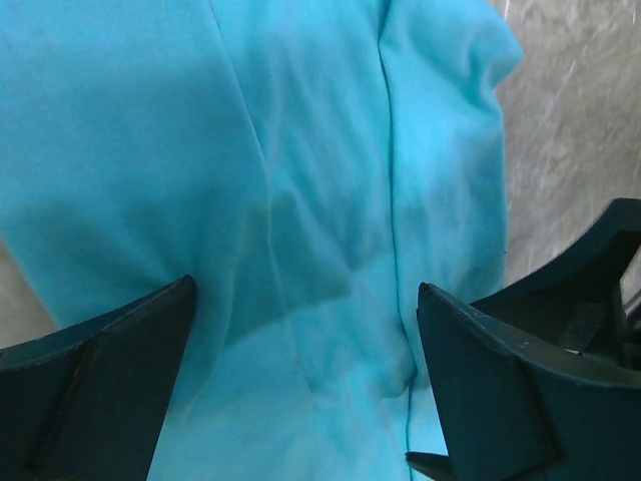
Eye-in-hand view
Please determine how far apart the spot at pixel column 252, row 329 and the spot at pixel column 230, row 150 are. Measure in cm. Digits only.
Answer:
7.2
If I'm looking through this camera, how far away is the spot at pixel column 74, row 246 (cm)? Digits only.
Answer:
12.5
please estimate depth for the spot at pixel column 115, row 344
Measure in cm. Digits only.
Answer:
9.4
Between the spot at pixel column 74, row 246 and the spot at pixel column 168, row 318, what's the distance (cm)? Digits only.
Answer:
3.8
What's the depth of the spot at pixel column 252, row 329 in this frame (cm)? Digits only.
Answer:
16.2
What's the distance from my viewpoint to the spot at pixel column 215, row 50 (cm)? Digits only.
Answer:
13.4
What depth does the camera see the spot at pixel column 189, row 41 at (cm)? Digits only.
Answer:
12.9
What distance separates the spot at pixel column 215, row 50 from the spot at pixel column 115, row 344 (cm)? Digits only.
Answer:
10.0
